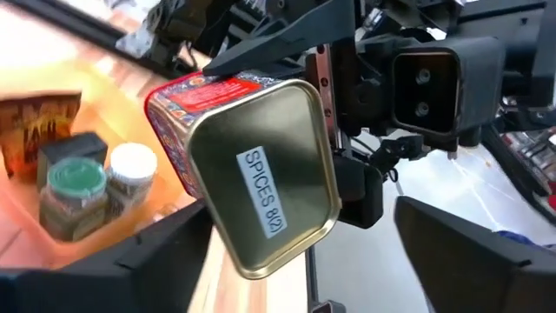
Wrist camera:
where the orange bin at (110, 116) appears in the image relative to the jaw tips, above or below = above
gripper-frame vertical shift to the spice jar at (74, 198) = down by 6.1 centimeters
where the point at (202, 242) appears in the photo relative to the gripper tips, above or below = below
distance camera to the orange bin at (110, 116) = 44.6 centimeters
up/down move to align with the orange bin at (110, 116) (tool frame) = down by 3.2 centimeters
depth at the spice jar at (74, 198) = 24.5 centimeters
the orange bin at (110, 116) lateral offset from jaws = left by 28.2 centimeters
